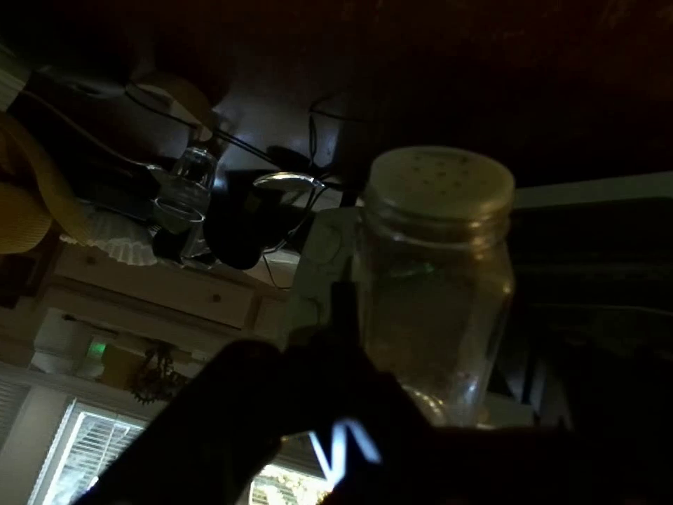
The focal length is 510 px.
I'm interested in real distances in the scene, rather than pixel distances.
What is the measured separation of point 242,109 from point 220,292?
4.820 feet

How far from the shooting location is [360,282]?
0.152 m

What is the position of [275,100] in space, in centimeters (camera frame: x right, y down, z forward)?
(-5.0, -12.4, 42.0)

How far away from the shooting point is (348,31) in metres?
0.324

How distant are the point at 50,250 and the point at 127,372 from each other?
0.769 m

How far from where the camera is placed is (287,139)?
1.561 feet

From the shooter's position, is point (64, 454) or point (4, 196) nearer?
point (4, 196)

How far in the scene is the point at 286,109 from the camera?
1.409 ft

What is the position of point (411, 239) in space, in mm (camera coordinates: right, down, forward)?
(20, -4, 140)

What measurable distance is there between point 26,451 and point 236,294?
119.2cm

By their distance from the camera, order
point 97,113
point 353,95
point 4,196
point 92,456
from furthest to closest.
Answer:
point 92,456 → point 4,196 → point 97,113 → point 353,95

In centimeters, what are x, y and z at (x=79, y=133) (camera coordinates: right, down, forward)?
(-27.9, -12.9, 55.1)

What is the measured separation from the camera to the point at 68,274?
1.814 meters

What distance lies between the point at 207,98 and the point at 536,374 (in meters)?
0.389

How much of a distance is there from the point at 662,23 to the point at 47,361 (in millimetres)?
2209

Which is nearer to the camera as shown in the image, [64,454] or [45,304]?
[45,304]

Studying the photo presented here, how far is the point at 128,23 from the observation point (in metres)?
0.374

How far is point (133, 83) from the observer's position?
1.431 feet

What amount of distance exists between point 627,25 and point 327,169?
0.968ft

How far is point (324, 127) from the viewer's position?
17.31 inches

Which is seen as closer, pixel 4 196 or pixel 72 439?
pixel 4 196

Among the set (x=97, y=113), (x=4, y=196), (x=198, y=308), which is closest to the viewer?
(x=97, y=113)

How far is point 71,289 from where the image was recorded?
73.25 inches
